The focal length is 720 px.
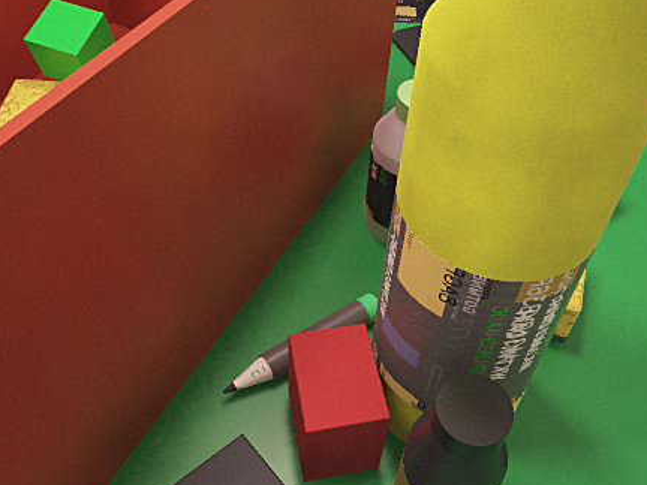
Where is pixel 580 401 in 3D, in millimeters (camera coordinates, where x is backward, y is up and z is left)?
(-414, -93, -149)

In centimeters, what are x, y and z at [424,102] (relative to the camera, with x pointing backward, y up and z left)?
(-24.6, 4.8, -3.5)

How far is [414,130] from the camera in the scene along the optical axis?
0.261 metres

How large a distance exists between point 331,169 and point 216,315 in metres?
0.138

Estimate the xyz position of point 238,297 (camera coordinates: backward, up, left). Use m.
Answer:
(-0.437, -0.032, 0.050)

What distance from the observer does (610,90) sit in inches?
8.28

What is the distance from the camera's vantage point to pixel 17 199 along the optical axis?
9.16 inches

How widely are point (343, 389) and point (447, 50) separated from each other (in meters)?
0.184

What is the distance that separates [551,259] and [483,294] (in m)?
0.031

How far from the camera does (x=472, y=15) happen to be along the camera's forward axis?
0.718 ft

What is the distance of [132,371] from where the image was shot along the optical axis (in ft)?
1.155

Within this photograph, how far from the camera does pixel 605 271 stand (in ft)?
1.565

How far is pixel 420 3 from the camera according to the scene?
2.384 meters

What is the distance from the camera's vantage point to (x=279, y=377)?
0.419 meters

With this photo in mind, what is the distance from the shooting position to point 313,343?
14.46 inches
